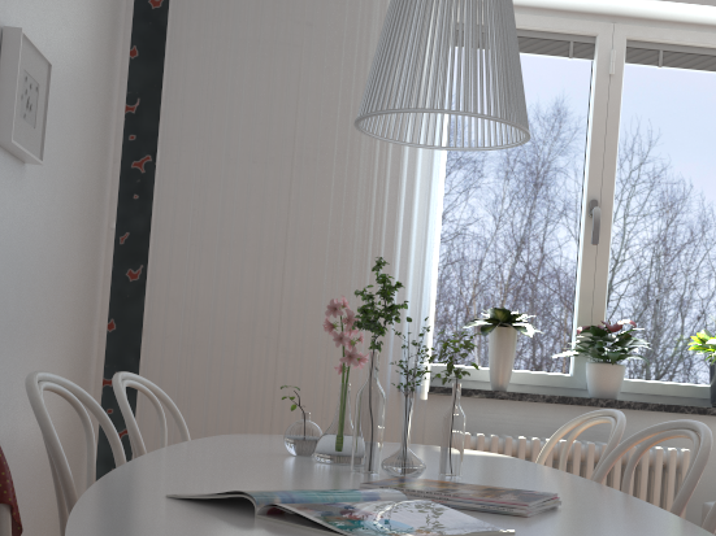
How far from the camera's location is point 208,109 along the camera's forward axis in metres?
4.23

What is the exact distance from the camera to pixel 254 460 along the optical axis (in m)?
2.29

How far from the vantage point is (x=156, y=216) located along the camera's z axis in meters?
4.20

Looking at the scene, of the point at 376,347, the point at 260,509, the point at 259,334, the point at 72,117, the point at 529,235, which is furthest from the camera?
the point at 529,235

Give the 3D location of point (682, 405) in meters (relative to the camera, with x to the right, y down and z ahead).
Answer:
(1.21, 0.51, 4.22)

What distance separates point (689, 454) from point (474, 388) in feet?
2.77

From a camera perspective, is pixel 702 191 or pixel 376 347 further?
pixel 702 191

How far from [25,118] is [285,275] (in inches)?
57.5

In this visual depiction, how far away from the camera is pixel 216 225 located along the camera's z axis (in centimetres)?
420

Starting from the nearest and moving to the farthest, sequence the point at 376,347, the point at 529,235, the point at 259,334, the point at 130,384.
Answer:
the point at 376,347, the point at 130,384, the point at 259,334, the point at 529,235

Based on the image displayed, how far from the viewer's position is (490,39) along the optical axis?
1843mm

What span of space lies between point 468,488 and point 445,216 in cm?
281

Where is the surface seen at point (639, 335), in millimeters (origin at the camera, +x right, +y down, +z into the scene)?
(1119, 267, 4528)

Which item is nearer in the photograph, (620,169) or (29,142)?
(29,142)

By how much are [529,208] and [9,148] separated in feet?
7.46

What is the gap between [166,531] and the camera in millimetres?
1263

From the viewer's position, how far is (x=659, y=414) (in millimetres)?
4248

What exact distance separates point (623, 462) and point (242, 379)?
1.40 m

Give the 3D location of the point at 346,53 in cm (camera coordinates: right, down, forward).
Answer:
(-4, -77, 424)

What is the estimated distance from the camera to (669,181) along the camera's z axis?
4588 millimetres

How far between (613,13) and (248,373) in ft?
6.58

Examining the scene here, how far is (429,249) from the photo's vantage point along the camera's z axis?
4.21m

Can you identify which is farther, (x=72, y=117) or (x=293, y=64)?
(x=293, y=64)
